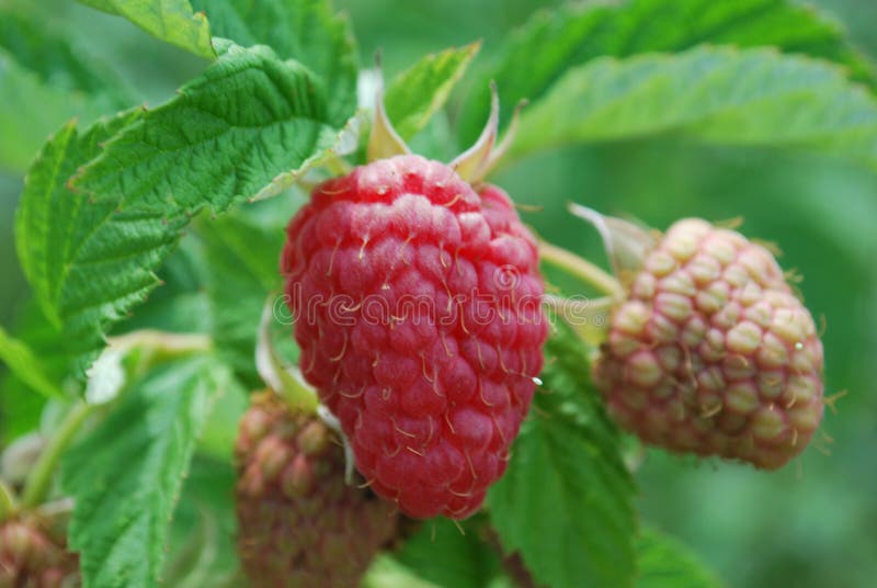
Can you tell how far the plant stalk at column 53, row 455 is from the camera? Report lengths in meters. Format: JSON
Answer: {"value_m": 0.128}
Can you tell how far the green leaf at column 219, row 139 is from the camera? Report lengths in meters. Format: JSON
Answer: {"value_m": 0.104}
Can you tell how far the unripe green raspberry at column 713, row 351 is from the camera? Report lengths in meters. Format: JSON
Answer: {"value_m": 0.115}
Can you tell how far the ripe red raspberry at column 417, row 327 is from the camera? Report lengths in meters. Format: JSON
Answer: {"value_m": 0.102}
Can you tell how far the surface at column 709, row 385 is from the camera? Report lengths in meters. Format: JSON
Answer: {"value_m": 0.114}
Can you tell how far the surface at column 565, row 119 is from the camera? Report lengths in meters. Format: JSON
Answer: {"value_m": 0.133}
